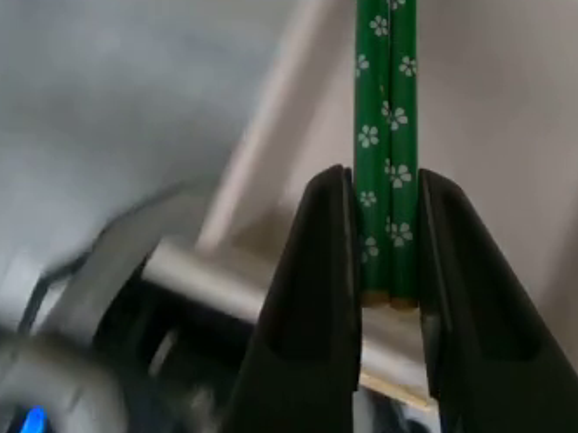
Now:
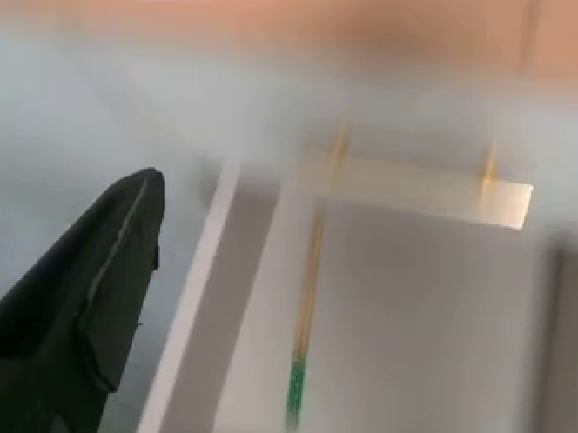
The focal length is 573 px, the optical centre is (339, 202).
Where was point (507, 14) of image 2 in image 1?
out of view
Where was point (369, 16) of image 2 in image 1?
out of view
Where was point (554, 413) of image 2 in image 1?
out of view
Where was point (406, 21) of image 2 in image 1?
out of view
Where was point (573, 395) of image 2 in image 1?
out of view
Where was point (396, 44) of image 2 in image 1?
out of view
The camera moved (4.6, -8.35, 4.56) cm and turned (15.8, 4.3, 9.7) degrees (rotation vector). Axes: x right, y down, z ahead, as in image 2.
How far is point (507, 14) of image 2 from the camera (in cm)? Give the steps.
Match in image 1: out of view, so can't triangulate
Depth ≈ 25.2 cm
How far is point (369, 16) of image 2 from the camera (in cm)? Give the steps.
Match in image 1: out of view, so can't triangulate
Depth ≈ 25.7 cm
